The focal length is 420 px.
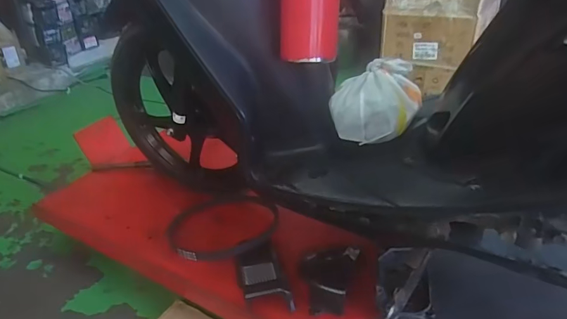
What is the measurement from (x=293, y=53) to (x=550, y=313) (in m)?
0.61

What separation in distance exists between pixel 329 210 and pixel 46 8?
248.0 centimetres

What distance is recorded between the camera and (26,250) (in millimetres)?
1194

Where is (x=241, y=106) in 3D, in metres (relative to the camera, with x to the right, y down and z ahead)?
(-0.074, -0.090, 0.725)

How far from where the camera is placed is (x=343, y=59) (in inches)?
109.00

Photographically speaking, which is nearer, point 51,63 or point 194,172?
point 194,172

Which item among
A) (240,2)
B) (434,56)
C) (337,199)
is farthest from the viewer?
(434,56)

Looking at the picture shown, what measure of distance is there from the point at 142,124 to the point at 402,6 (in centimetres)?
146.0

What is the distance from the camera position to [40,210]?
1118 millimetres

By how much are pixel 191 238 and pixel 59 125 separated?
162.3 cm

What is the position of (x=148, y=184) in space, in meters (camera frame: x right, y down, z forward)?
(-0.389, 0.071, 1.182)

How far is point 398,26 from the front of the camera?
83.57 inches

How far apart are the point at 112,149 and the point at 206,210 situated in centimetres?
51.2

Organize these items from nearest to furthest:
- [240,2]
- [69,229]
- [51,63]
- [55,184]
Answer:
[240,2] → [69,229] → [55,184] → [51,63]

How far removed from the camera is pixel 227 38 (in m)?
0.72

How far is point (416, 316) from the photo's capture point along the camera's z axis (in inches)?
29.45

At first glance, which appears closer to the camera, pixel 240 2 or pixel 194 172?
pixel 240 2

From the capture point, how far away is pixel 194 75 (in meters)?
0.73

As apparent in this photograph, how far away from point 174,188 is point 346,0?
1914 mm

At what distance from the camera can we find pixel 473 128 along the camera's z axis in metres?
0.62

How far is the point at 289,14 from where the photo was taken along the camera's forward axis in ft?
2.18

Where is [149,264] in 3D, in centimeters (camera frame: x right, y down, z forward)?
(-30.2, 23.6, 91.9)
